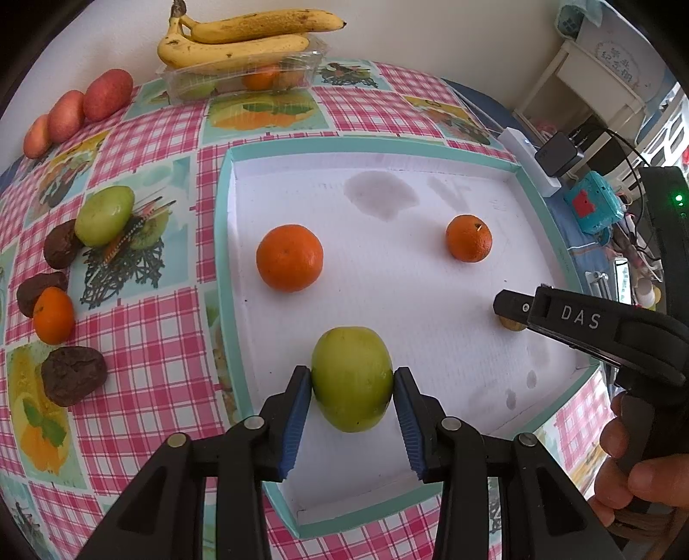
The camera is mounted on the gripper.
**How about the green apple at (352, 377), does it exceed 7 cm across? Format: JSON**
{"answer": false}

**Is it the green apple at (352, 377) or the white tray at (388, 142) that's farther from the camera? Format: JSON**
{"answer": "white tray"}

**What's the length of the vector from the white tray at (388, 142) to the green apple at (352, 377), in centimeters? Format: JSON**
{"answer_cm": 16.2}

